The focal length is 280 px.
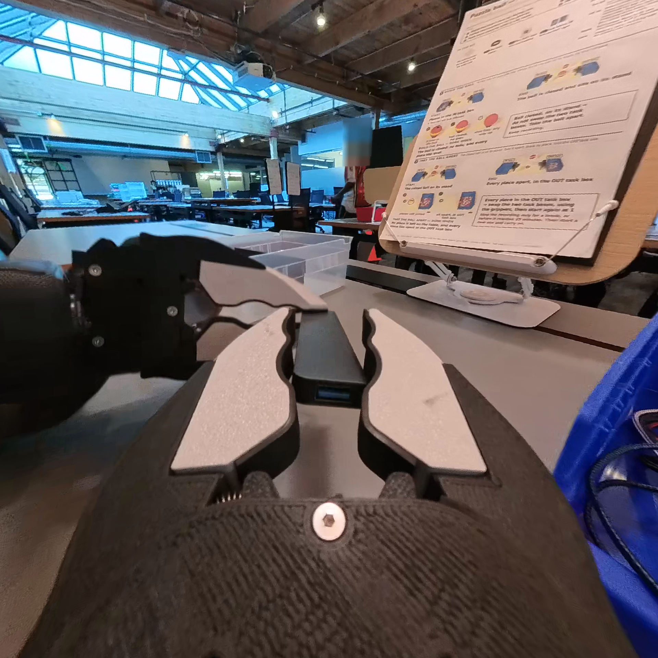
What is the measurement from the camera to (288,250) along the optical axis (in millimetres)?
432

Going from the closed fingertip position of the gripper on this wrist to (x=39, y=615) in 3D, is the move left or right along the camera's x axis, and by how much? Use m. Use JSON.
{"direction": "left", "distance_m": 0.135}

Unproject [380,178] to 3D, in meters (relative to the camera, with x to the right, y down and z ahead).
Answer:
(0.368, -1.082, 1.983)

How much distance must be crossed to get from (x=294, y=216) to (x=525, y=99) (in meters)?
3.562

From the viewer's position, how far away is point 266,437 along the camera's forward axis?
0.069 m

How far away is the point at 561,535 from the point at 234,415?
0.075 metres

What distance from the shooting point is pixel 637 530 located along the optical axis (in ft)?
0.517

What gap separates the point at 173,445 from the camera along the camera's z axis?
6.7 centimetres

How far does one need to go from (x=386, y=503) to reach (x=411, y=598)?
13 millimetres

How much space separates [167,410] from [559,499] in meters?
0.095

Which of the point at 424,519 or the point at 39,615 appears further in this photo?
the point at 39,615

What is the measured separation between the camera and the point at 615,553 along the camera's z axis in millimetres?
148

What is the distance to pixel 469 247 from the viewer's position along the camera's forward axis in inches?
15.51

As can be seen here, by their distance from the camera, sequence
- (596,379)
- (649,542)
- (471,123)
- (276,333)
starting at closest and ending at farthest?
(276,333)
(649,542)
(596,379)
(471,123)

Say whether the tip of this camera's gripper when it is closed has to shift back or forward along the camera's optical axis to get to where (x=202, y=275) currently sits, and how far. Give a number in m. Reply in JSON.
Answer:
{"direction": "forward", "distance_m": 0.029}

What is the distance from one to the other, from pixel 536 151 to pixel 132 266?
48.5 centimetres

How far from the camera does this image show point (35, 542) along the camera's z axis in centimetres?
15.5

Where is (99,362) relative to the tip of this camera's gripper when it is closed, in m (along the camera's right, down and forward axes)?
(-0.134, 0.028, 0.017)

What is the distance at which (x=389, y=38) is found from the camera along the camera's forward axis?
4896 mm

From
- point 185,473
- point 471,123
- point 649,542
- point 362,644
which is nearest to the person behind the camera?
point 362,644

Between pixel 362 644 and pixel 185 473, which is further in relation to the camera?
pixel 185 473

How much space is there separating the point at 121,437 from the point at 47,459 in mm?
46

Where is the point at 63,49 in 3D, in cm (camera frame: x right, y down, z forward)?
(-442.0, -464.8, 459.1)

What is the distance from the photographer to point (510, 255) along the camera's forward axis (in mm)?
353

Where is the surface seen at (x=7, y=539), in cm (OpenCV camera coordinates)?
(-18.3, 11.9, 15.6)

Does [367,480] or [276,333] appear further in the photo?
[367,480]

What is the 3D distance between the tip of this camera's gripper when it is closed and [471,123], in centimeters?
48.2
